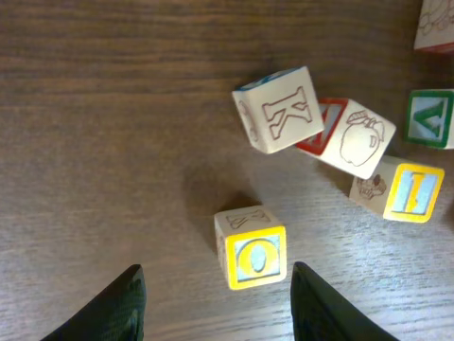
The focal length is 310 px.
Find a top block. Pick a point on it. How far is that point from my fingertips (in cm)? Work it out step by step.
Where the fingertips would meet: pixel (217, 280), depth ≈ 9.5 cm
Top block: pixel (277, 102), depth ≈ 13.4 cm
Ahead = object depth - fingertip depth = 13.4 - 9.5 = 3.9 cm
Right of the fingertips ≈ 2.6 cm
Down from the fingertips ≈ -6.4 cm
Total distance = sqrt(ahead^2 + right^2 + down^2) = sqrt(3.9^2 + 2.6^2 + (-6.4)^2) = 7.9 cm
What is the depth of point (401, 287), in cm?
21.4
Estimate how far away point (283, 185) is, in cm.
17.8
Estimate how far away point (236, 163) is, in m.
0.170
